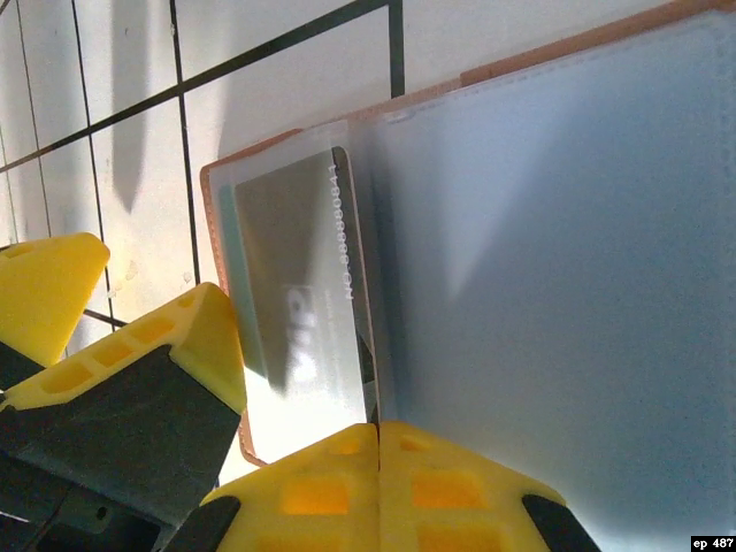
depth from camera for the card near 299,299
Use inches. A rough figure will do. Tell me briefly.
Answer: Depth: 5 inches.
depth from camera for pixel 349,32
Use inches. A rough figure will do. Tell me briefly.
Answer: 4 inches or so.
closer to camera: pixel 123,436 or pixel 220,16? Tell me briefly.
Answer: I'd say pixel 123,436.
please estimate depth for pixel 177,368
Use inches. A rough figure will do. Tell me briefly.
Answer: Around 5 inches.
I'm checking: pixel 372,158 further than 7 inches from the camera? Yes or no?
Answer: No
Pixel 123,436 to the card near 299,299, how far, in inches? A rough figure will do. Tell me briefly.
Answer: It comes to 2 inches.
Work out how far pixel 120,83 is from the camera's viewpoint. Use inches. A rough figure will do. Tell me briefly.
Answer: Estimated at 8 inches.
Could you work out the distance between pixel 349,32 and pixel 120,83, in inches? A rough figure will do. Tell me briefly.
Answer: 6 inches or so.
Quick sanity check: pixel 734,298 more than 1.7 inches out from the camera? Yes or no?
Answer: Yes
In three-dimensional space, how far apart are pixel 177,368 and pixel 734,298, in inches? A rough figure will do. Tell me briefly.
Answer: My estimate is 5 inches.
